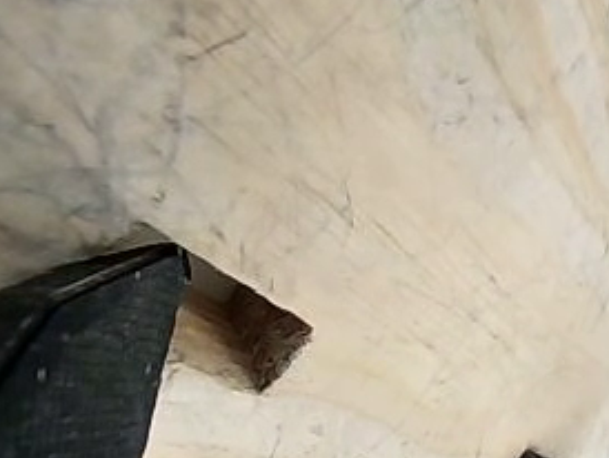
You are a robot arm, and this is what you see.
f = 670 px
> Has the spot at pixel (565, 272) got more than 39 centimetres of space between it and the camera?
no
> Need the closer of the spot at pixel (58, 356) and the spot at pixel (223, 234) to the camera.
the spot at pixel (58, 356)
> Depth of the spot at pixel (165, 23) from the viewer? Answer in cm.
approx. 8.1 centimetres
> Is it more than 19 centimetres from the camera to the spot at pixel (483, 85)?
no
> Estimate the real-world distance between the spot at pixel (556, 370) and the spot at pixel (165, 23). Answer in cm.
approx. 15.7 centimetres
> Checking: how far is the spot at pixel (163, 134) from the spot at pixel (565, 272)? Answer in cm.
approx. 11.8 centimetres
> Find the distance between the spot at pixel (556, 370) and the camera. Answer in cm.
approx. 19.1 centimetres
